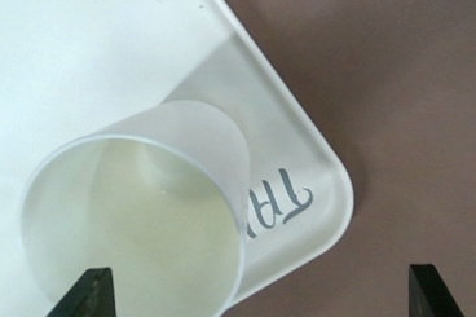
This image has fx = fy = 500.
Question: Swiping the cup toward the gripper: left or right, from the camera's view?
Answer: Right.

Question: A person stands in front of the camera, facing it. Which of their hands, left or right, is farther from the cup?
Answer: Left.

